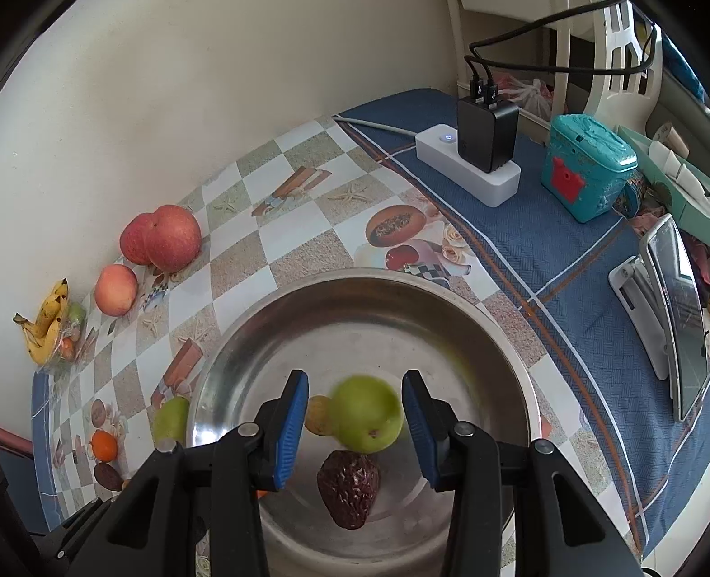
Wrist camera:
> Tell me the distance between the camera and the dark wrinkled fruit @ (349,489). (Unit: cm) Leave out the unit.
12.3
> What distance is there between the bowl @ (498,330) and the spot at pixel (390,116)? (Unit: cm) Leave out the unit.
33.7
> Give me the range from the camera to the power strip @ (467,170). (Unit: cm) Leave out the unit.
22.6
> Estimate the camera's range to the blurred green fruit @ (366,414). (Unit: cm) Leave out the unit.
11.8
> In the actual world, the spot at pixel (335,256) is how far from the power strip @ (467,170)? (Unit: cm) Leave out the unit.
14.6
